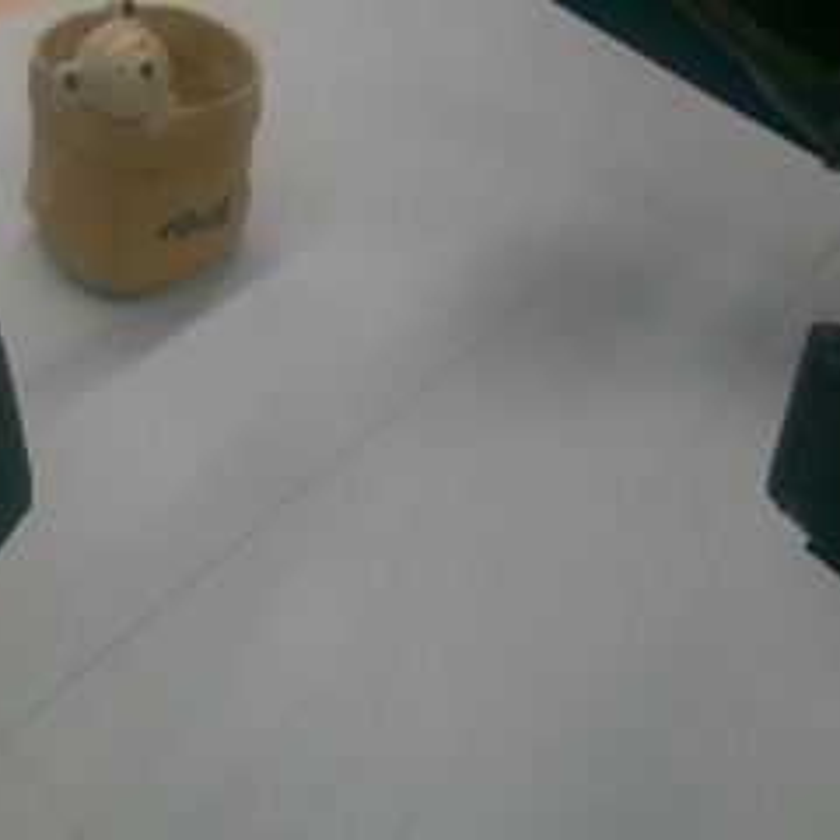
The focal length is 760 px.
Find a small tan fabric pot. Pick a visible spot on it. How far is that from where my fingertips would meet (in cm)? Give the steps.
Where the fingertips would meet: at (383, 387), depth ~ 10.8 cm
Small tan fabric pot: at (134, 194), depth ~ 25.4 cm
Ahead = object depth - fingertip depth = 25.4 - 10.8 = 14.6 cm
Right of the fingertips ~ -7.7 cm
Down from the fingertips ~ -7.1 cm
Total distance = sqrt(ahead**2 + right**2 + down**2) = sqrt(14.6**2 + (-7.7)**2 + (-7.1)**2) = 18.0 cm
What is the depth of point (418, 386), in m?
0.300
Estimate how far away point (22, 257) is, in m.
0.295
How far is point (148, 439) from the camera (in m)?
0.260
